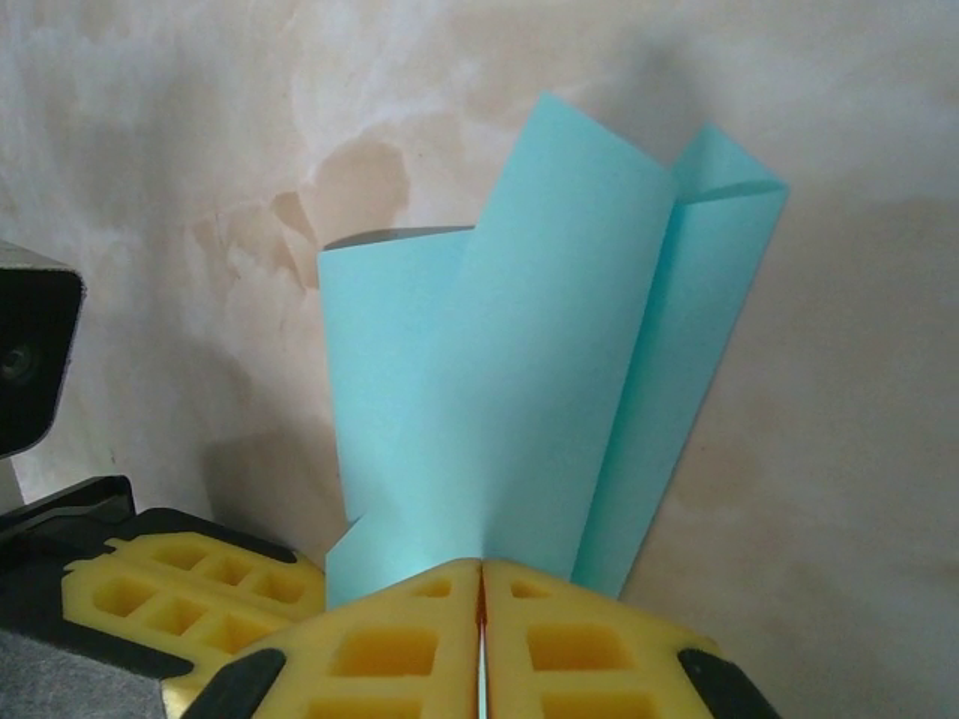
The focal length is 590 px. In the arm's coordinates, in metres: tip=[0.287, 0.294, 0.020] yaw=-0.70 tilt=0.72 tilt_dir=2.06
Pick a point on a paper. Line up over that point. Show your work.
Paper: pixel (525, 375)
Spot straight below the gripper: (520, 562)
Error right in the image: about 0.004 m
Error up in the image: about 0.034 m
Image right, in the arm's axes = (cos(yaw), sin(yaw)) = (cos(-0.70), sin(-0.70)) = (0.765, -0.644)
Image up, in the arm's axes = (-sin(yaw), cos(yaw)) = (0.644, 0.765)
Move = error right * image right + error up * image up = 0.004 * (0.765, -0.644) + 0.034 * (0.644, 0.765) = (0.025, 0.023) m
Goal = tip + move = (0.287, 0.294) + (0.025, 0.023) = (0.312, 0.317) m
Length of the move = sqrt(0.025^2 + 0.023^2) = 0.034 m
Lined up already (within 0.02 m)? 0.034 >= 0.02, so no
